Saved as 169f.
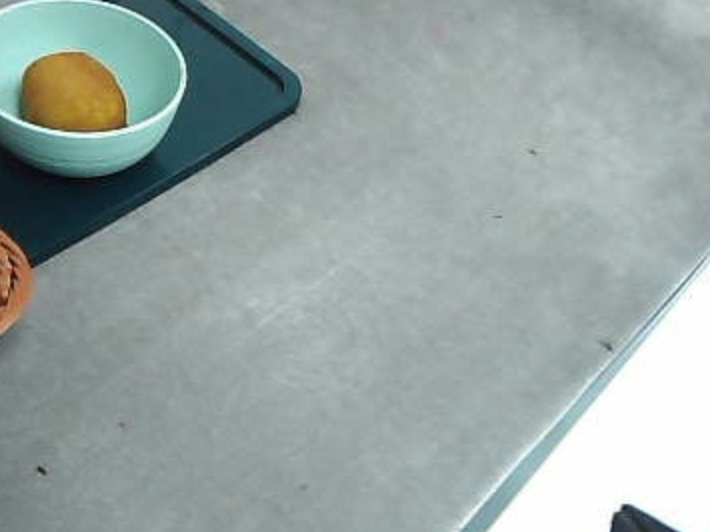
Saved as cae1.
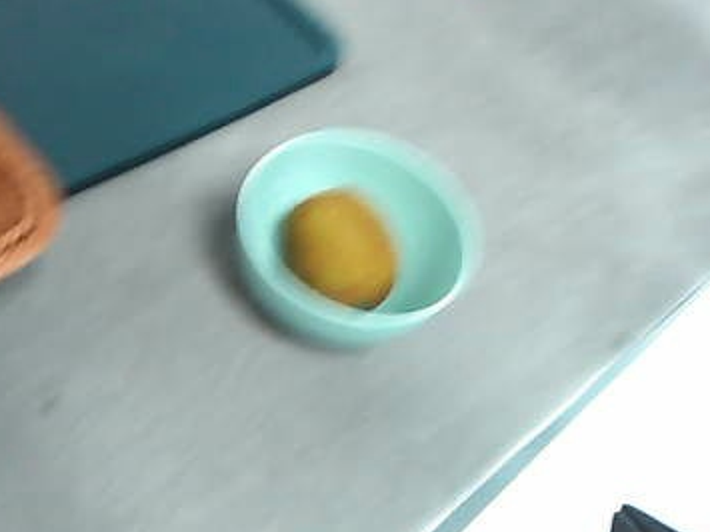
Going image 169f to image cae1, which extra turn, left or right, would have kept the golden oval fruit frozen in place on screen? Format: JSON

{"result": "right"}

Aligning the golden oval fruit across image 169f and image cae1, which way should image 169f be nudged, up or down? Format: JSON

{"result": "down"}

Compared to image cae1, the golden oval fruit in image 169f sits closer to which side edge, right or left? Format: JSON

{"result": "left"}

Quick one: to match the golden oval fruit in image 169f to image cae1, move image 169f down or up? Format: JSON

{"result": "down"}

